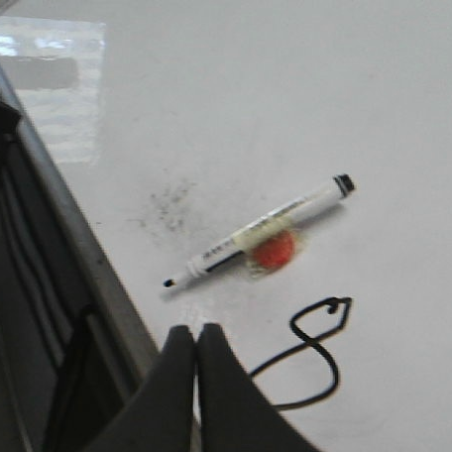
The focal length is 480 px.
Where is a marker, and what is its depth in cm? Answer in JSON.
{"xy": [313, 203], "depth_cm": 31.5}
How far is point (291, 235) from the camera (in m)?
0.32
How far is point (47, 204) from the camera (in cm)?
47.2
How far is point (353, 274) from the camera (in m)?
0.29
